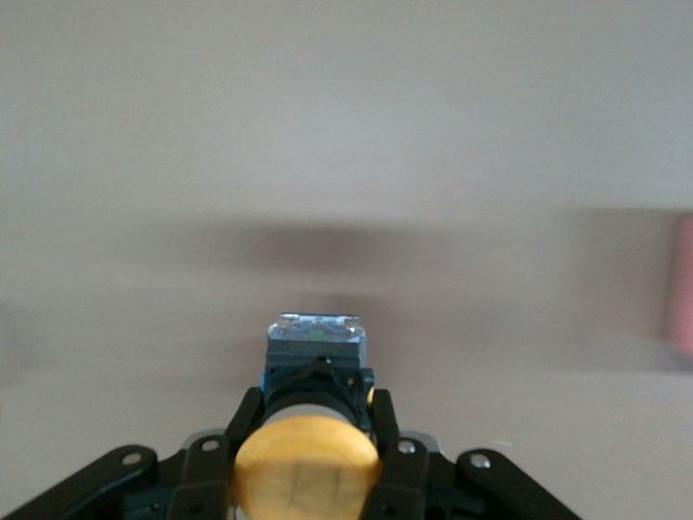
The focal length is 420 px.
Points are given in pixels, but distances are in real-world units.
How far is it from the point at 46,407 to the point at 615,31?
43.4cm

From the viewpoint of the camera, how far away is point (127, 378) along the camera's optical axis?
27.3 cm

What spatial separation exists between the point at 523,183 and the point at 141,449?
0.811ft

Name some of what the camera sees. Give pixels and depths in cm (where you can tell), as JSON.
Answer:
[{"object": "pink box", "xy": [682, 285]}, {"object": "orange-yellow cap", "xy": [308, 467], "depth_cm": 10.2}]

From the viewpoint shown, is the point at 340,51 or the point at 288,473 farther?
the point at 340,51

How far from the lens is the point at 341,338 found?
155 mm

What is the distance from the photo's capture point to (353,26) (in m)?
0.247

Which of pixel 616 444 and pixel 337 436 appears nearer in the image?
pixel 337 436

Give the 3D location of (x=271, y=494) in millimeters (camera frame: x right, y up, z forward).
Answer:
(-19, -57, 102)

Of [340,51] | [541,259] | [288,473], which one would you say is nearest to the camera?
[288,473]

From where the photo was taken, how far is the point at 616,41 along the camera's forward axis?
10.02 inches

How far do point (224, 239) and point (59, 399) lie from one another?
154 mm

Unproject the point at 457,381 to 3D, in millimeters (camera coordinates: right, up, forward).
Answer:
(73, -81, 283)

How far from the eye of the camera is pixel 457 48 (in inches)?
9.90

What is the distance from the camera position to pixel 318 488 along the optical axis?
0.103m

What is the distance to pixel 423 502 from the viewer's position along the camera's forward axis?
0.090 m

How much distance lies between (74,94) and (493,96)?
0.252m

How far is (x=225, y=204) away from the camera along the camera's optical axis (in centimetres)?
26.0
